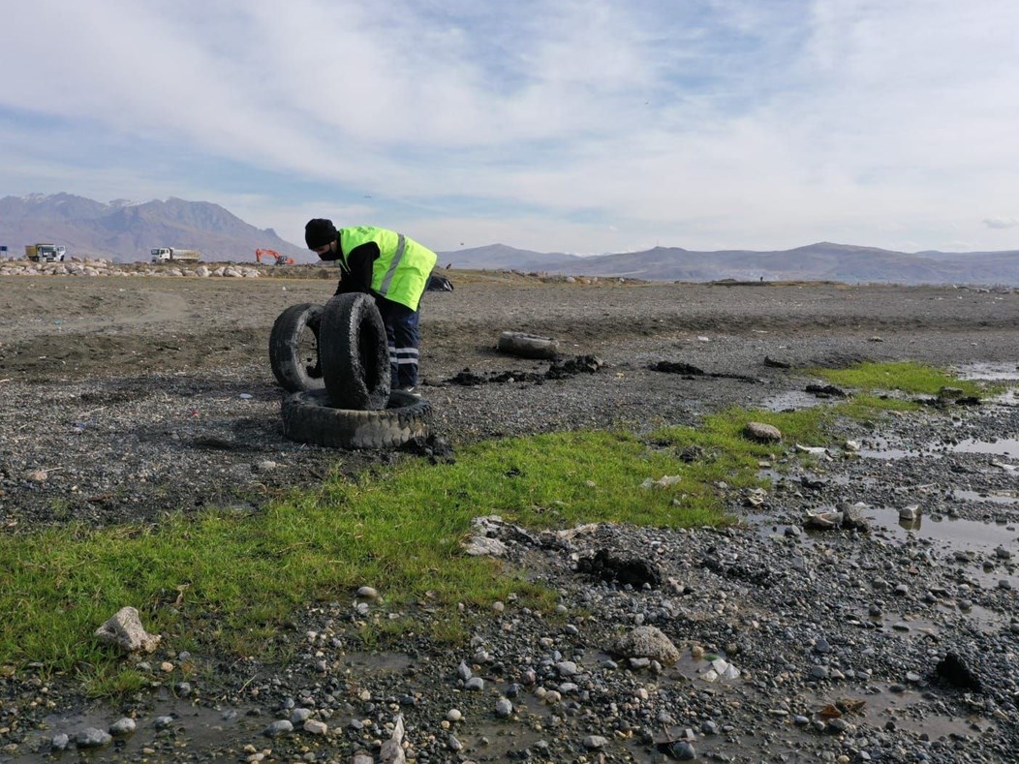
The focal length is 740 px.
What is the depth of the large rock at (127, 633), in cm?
403.9
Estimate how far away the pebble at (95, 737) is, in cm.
337.3
